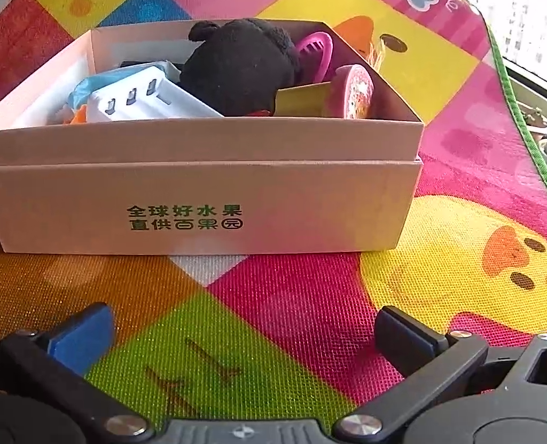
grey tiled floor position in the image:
no grey tiled floor in view
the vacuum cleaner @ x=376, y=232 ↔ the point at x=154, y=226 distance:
no vacuum cleaner in this image
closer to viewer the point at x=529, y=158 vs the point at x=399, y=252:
the point at x=399, y=252
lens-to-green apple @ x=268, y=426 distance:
not visible
